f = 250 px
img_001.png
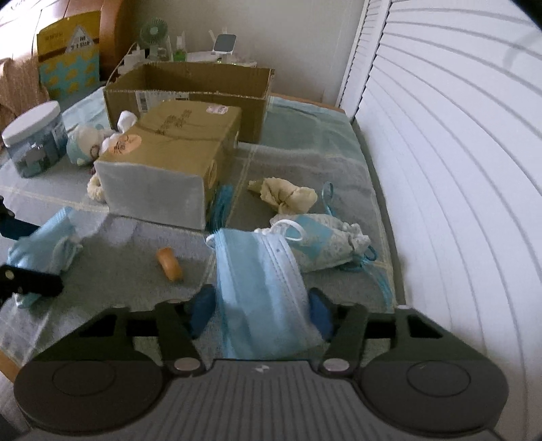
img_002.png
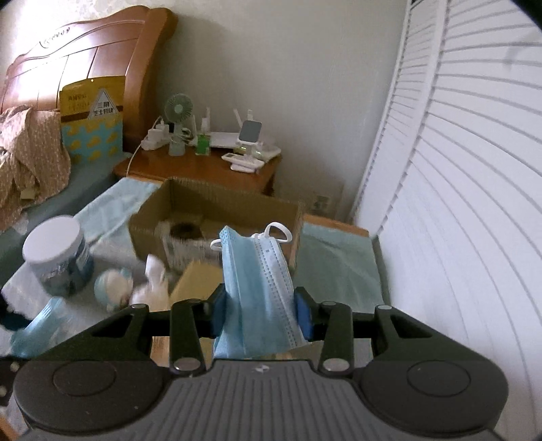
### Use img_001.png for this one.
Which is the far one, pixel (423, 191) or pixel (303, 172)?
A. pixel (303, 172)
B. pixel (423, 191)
A

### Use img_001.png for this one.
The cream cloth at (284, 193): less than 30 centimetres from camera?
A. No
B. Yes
B

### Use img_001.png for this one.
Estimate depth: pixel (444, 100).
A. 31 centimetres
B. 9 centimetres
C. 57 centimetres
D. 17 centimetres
D

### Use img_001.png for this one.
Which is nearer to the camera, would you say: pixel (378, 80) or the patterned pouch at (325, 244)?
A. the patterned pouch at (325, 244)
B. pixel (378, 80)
A

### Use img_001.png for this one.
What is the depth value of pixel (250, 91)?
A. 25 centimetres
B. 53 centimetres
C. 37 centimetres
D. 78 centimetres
C

